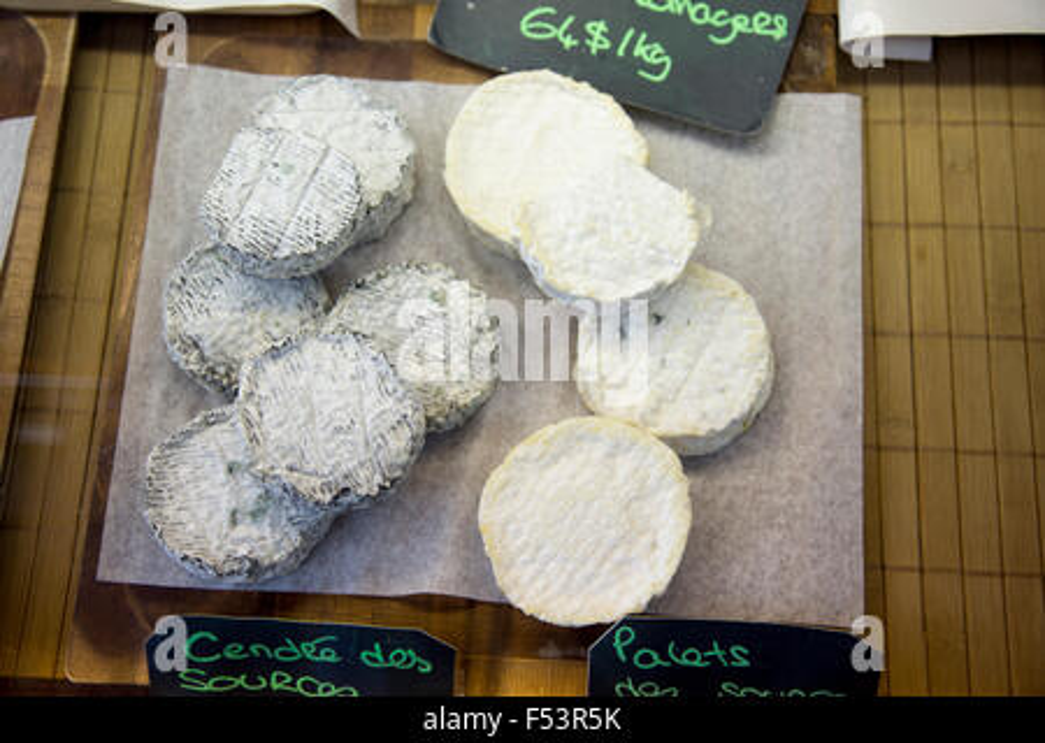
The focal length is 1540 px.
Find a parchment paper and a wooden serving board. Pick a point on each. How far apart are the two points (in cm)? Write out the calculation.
Parchment paper: at (433, 514), depth ~ 59.4 cm
Wooden serving board: at (135, 609), depth ~ 58.9 cm
Offset across the image ~ 11.9 cm
Depth offset = 59.4 - 58.9 = 0.5 cm
Distance = sqrt(offset across the image**2 + depth offset**2) = sqrt(11.9**2 + 0.5**2) = 11.9 cm
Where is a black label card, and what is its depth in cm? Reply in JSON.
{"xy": [293, 660], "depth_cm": 55.1}
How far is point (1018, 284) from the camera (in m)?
0.617
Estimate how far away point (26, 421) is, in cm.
60.1
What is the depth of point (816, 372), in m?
0.610
